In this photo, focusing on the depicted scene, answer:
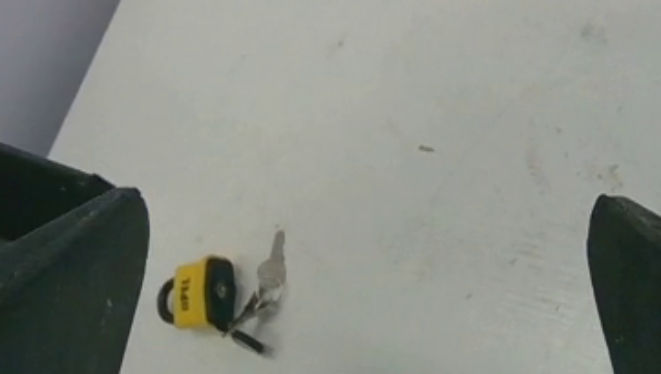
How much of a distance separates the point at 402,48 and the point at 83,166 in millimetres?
324

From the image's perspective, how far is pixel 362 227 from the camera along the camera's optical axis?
1.758 feet

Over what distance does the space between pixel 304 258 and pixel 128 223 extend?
0.414m

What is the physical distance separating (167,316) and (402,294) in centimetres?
18.7

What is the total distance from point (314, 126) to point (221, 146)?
0.089 metres

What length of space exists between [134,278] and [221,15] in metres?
0.569

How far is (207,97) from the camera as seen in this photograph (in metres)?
0.664

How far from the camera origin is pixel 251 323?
0.562 metres

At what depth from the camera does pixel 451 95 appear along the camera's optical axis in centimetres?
52.9

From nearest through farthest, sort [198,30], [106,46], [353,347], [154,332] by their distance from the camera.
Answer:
[353,347]
[154,332]
[198,30]
[106,46]

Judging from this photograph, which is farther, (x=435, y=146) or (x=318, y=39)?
(x=318, y=39)

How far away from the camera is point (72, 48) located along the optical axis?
0.807 m

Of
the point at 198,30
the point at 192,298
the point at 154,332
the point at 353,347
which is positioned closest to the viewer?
the point at 353,347

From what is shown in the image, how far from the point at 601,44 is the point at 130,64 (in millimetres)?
437

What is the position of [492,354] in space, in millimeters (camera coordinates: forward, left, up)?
(457, -93, -95)

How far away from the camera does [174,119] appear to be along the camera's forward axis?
0.678 meters

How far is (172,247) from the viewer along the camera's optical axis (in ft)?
2.065

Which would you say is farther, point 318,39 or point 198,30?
point 198,30

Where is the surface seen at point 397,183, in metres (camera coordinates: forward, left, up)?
(0.531, -0.045, 0.003)

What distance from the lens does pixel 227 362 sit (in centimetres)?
56.2

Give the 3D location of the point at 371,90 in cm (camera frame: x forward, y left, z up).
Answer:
(57.0, -3.0, 7.0)

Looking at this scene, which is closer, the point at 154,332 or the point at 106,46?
the point at 154,332

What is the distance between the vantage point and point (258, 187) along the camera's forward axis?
59.9cm
